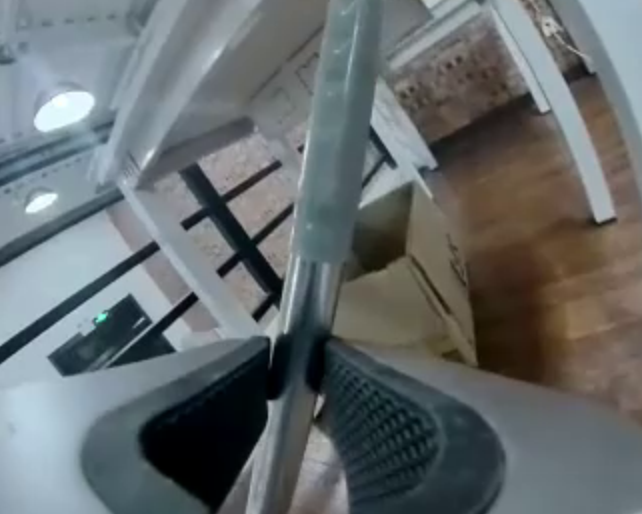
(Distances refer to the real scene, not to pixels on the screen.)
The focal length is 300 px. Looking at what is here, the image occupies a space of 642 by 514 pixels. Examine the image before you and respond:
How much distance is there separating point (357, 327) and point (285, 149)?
58.2cm

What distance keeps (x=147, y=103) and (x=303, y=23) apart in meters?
0.290

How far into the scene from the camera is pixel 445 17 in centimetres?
87.4

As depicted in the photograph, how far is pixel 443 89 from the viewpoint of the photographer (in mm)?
1645

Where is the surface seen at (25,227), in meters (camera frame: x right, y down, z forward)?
(-4.881, -0.260, 3.742)

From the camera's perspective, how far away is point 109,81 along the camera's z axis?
2925mm

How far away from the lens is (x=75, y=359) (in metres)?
4.360

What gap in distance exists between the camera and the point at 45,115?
1.489 metres

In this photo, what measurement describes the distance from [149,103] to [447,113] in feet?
6.157

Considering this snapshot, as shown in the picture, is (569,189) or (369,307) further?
(569,189)

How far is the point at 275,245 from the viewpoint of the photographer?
3.259m

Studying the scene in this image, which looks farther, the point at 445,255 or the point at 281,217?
the point at 281,217

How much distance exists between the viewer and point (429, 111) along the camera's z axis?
69.60 inches

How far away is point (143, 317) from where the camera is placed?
544.8 centimetres

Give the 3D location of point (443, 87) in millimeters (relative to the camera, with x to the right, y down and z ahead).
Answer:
(787, -1034, 1637)

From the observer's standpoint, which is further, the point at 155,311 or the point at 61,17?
the point at 155,311

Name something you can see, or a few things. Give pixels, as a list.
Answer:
- handle (329,153)

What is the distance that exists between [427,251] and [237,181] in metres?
2.700
